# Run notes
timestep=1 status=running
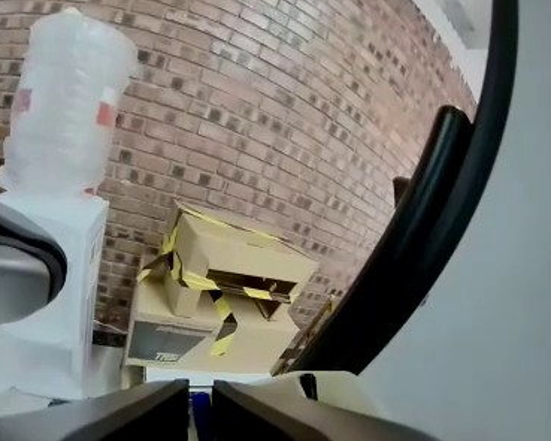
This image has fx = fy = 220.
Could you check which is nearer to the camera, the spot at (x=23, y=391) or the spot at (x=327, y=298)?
The spot at (x=23, y=391).
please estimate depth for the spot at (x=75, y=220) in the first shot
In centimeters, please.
39.9 centimetres.
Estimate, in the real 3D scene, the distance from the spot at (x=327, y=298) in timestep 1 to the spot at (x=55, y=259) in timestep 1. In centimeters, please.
155.4 centimetres.
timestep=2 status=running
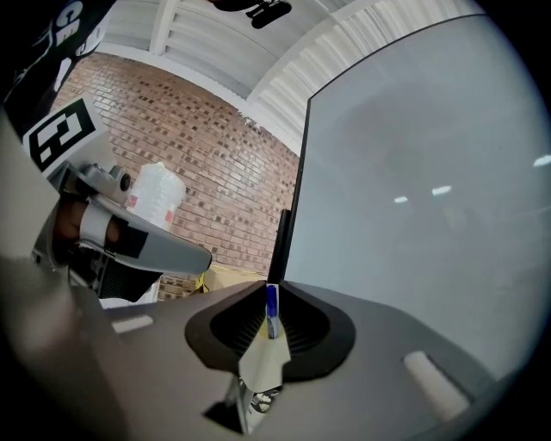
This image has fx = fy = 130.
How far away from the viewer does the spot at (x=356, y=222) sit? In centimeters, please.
17.2 centimetres.
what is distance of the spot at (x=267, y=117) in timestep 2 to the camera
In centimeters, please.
157.5 centimetres.
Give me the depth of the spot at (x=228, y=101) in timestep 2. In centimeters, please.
114.1 centimetres.
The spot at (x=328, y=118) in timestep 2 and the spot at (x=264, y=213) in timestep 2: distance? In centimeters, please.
104.1 centimetres.
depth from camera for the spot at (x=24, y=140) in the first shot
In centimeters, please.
31.6 centimetres.
